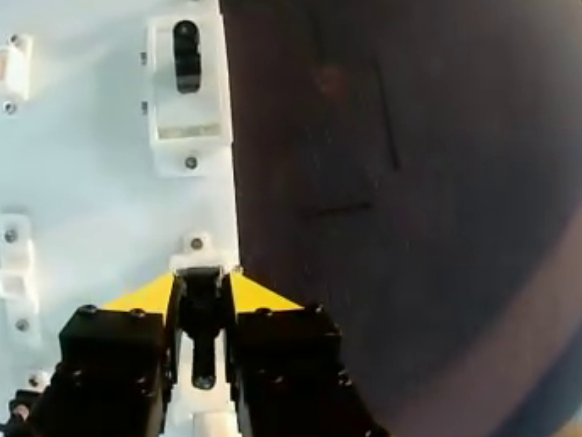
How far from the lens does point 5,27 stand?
0.106m

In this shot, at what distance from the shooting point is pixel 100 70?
0.402 feet

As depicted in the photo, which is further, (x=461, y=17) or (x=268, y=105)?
(x=461, y=17)

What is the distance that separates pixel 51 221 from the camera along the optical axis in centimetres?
12.1

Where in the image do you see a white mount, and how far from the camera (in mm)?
(195,254), 135 mm

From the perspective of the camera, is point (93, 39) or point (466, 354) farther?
point (466, 354)

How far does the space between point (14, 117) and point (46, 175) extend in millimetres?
30

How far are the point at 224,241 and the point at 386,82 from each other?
0.110 meters

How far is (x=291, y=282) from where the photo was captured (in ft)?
0.514

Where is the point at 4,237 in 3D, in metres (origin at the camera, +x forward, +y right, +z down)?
(0.114, -0.116, 0.014)

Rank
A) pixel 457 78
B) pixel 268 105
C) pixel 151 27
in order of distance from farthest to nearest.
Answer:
pixel 457 78
pixel 268 105
pixel 151 27

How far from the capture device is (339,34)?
159 millimetres

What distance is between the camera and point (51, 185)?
0.120 m

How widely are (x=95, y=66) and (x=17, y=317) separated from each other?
0.115m

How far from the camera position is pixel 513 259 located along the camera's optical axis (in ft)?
0.672

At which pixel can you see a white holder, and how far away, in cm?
(188, 116), 11.6 cm

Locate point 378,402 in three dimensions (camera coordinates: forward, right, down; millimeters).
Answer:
(178, 53, 103)

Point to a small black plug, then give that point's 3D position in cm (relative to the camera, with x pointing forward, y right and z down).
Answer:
(198,337), at (9.9, -2.5, 3.6)

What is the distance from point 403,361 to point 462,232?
76mm

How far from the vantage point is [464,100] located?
185 millimetres
